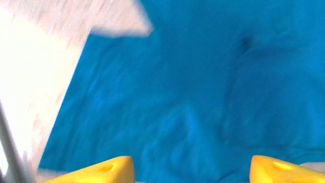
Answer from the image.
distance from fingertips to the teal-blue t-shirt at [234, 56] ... 24.9 centimeters
